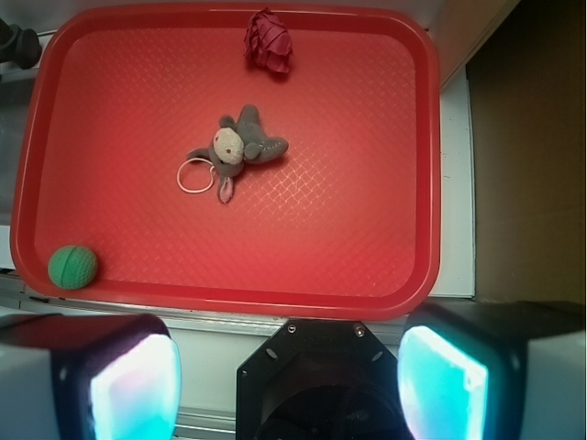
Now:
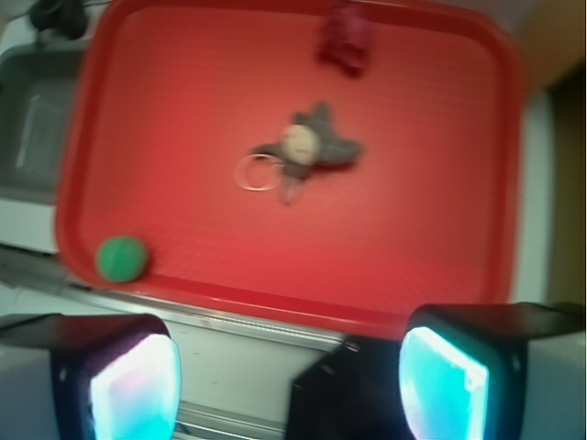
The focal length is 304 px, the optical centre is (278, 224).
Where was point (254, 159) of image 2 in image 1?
[191, 164]
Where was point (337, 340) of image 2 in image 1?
[282, 327]
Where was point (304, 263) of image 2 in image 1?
[245, 257]
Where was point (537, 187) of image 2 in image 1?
[462, 167]
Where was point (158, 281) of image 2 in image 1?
[109, 286]
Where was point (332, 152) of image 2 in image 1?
[260, 150]
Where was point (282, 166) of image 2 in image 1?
[213, 167]
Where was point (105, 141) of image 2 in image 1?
[54, 159]
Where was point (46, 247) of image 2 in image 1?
[6, 262]
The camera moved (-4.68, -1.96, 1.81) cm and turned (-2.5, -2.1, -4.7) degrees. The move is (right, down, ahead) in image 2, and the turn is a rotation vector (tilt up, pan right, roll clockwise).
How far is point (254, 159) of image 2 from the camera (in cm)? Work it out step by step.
Same point in image 1: (191, 164)
Lens distortion: small
Corrected for the turn = (191, 164) rotated by (2.5, 2.1, 4.7) degrees = (208, 144)
Parallax in x = 208 - 254 = -46 px
Pixels from centre = 208 - 278 = -70 px
Depth = (focal length * move right - pixels from centre * move ahead) / parallax = (304 * (-4.68) - (-70) * 1.81) / (-46) = (-1422.72 - (-126.7)) / (-46) = -1296.02 / (-46) = 28.2 cm
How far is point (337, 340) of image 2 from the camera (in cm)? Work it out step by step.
Same point in image 1: (282, 327)
Lens distortion: small
Corrected for the turn = (282, 327) rotated by (2.5, 2.1, 4.7) degrees = (285, 313)
Parallax in x = 285 - 337 = -52 px
Pixels from centre = 285 - 278 = 7 px
Depth = (focal length * move right - pixels from centre * move ahead) / parallax = (304 * (-4.68) - 7 * 1.81) / (-52) = (-1422.72 - 12.67) / (-52) = -1435.39 / (-52) = 27.6 cm
